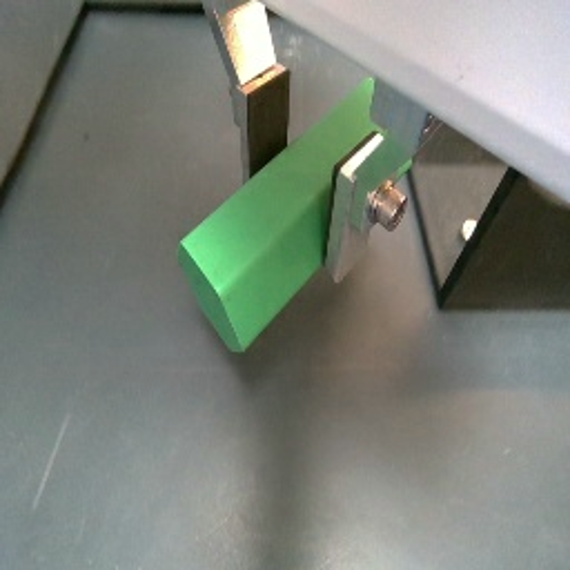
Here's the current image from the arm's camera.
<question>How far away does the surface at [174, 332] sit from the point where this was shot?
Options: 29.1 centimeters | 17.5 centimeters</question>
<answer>17.5 centimeters</answer>
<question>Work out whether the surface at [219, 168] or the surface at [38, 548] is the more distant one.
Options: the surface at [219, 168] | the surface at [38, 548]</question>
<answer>the surface at [219, 168]</answer>
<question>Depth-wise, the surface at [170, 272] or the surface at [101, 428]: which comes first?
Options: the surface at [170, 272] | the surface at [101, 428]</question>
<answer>the surface at [101, 428]</answer>
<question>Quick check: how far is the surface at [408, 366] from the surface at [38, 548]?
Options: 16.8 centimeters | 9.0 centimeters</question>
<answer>16.8 centimeters</answer>
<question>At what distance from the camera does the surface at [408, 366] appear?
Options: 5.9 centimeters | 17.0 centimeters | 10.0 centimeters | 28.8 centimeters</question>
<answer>17.0 centimeters</answer>
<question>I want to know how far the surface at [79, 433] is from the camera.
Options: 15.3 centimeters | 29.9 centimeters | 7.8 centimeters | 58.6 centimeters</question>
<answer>15.3 centimeters</answer>
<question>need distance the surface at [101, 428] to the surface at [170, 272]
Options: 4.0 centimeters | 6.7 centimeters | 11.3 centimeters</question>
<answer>6.7 centimeters</answer>
